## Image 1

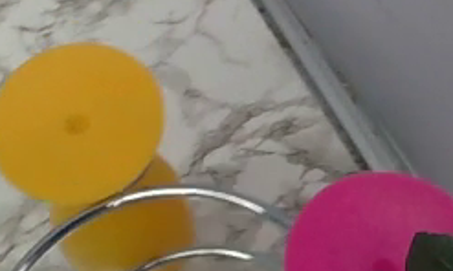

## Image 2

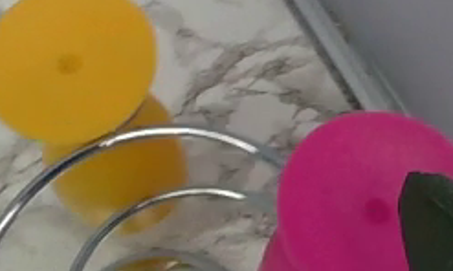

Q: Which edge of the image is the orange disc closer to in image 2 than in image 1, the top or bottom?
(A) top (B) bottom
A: (A)
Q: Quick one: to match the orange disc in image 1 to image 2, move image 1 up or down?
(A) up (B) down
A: (A)
